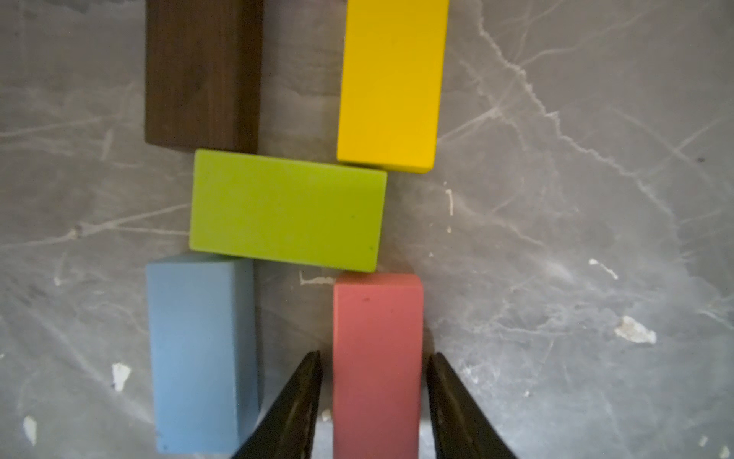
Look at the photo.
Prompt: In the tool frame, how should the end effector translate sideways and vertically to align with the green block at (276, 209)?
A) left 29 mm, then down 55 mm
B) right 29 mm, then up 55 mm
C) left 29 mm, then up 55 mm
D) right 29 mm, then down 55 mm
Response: C)

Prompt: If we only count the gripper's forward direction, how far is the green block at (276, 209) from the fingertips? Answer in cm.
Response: 1.0 cm.

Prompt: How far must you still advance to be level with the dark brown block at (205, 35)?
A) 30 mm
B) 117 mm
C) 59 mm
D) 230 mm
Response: A)

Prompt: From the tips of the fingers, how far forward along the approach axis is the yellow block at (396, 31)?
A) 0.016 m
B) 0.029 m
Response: B)

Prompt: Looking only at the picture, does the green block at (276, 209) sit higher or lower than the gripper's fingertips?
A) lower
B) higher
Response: B)

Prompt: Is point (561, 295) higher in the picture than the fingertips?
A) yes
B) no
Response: A)

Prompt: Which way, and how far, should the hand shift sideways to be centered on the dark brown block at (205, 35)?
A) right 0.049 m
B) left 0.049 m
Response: B)

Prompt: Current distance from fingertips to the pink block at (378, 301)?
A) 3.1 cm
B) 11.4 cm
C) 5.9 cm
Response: A)

